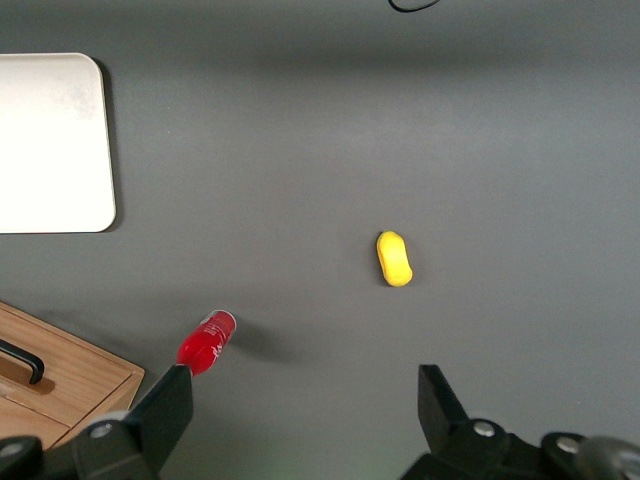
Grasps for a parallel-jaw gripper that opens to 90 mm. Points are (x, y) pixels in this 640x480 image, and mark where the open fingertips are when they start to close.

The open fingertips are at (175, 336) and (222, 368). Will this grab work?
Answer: Yes

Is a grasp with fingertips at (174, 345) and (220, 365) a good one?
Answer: Yes

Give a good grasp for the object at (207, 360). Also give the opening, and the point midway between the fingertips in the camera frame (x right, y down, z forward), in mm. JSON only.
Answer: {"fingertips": [[191, 325], [212, 377]], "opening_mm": 79, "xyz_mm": [-167, 152, 523]}

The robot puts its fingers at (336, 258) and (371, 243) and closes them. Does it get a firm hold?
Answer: No

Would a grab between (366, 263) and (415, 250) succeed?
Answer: Yes

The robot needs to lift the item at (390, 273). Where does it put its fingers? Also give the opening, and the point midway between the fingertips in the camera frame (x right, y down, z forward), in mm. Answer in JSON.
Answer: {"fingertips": [[373, 262], [409, 252]], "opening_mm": 58, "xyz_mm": [103, 27, 596]}

